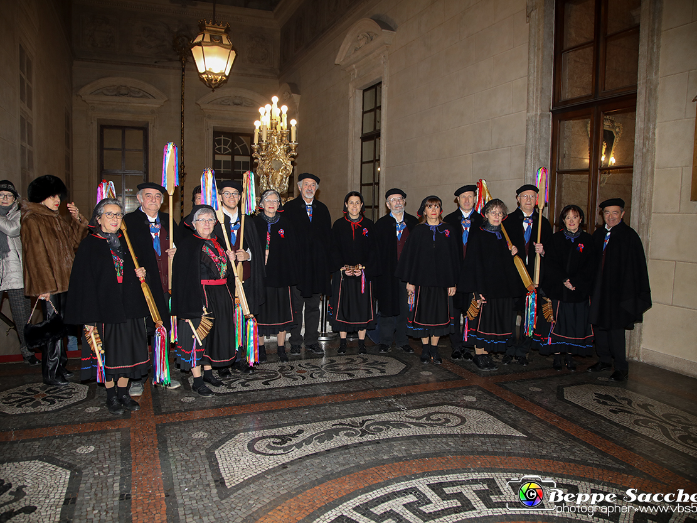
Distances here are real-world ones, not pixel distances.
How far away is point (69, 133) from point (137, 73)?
2.62 meters

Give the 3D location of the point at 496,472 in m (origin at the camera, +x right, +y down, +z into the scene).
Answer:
(0.85, 1.21, 2.67)

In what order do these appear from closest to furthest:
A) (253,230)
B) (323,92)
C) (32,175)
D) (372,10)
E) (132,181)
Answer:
(253,230) → (32,175) → (372,10) → (323,92) → (132,181)

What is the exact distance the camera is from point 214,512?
2.28 m

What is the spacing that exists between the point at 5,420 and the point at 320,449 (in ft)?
7.42

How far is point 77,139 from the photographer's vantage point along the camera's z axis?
1225cm

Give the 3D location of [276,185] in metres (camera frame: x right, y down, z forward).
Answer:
(-1.09, -1.15, 7.01)

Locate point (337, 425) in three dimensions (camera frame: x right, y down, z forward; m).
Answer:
(-0.08, 1.15, 3.23)

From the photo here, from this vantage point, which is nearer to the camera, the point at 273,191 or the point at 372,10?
the point at 273,191

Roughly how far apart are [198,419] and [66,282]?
6.36 feet

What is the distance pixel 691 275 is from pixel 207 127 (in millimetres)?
12183

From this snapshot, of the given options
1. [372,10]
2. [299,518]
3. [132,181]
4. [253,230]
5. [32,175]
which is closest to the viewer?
[299,518]

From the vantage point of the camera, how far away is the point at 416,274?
4747mm

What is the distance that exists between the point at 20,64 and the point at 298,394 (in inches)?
246

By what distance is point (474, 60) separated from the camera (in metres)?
6.23

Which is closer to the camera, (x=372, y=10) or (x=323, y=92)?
(x=372, y=10)

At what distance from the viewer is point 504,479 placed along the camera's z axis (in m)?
2.59

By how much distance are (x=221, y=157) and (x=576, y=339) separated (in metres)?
11.8

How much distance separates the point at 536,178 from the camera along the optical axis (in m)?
5.41

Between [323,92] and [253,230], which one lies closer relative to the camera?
[253,230]

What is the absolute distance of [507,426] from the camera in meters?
3.26

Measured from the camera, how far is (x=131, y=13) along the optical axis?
1259cm

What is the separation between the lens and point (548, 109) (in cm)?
547
